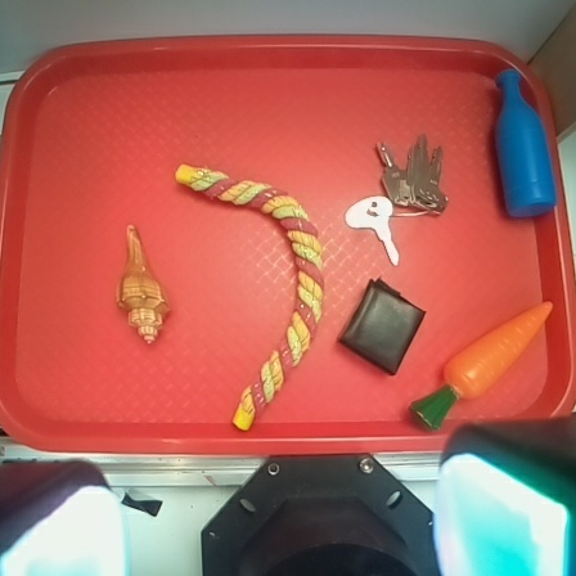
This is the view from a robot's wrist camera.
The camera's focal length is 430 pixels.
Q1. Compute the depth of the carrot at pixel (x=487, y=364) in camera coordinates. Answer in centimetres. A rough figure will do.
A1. Approx. 27 cm.

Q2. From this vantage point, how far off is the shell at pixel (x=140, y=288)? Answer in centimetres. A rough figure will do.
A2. Approx. 27 cm.

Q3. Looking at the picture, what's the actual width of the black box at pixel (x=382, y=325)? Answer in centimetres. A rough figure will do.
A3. Approx. 4 cm.

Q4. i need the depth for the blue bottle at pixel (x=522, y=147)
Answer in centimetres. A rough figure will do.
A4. Approx. 29 cm.

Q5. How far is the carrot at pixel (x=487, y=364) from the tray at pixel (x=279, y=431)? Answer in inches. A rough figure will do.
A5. Approx. 6 in.

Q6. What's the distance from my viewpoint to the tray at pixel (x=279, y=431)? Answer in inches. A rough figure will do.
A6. Approx. 11 in.

